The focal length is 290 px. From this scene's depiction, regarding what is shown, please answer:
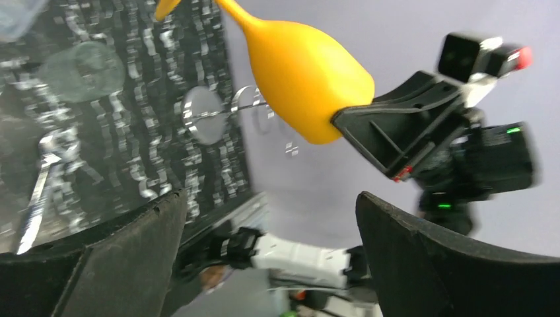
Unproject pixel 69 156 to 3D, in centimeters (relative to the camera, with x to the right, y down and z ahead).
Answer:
(-31.4, -0.7, 43.1)

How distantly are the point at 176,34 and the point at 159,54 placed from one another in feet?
0.28

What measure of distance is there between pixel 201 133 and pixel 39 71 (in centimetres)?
32.9

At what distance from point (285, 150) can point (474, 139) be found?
595 millimetres

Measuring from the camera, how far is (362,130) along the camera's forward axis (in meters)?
0.25

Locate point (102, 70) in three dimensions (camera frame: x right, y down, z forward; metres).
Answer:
(-0.296, -0.156, 0.487)

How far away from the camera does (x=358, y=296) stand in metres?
0.53

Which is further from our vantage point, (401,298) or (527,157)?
(527,157)

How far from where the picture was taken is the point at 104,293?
0.08 metres

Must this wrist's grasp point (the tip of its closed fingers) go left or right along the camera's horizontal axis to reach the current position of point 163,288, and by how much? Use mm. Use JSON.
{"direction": "left", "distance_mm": 45}

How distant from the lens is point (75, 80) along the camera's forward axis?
44.5cm

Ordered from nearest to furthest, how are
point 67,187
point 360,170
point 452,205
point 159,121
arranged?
1. point 452,205
2. point 67,187
3. point 159,121
4. point 360,170

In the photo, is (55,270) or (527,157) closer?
(55,270)

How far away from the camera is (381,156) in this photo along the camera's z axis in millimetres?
269

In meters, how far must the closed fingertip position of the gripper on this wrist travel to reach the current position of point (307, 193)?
0.74

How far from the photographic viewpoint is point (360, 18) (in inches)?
27.31

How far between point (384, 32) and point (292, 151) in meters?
0.39

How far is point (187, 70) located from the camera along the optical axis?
675mm

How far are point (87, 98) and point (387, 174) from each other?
0.47 metres

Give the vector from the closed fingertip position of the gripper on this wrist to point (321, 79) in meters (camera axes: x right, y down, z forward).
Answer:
(0.038, -0.080, 0.069)

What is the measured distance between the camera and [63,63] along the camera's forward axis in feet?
1.42

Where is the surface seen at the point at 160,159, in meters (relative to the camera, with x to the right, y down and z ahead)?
(-0.236, -0.004, 0.587)

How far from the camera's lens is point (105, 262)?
0.08 metres

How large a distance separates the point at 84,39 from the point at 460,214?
0.61 m

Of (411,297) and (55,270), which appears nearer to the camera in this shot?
(55,270)

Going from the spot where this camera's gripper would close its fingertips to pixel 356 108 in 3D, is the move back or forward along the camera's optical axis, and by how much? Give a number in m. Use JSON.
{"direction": "forward", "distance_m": 0.087}

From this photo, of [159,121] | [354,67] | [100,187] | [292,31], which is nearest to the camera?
[292,31]
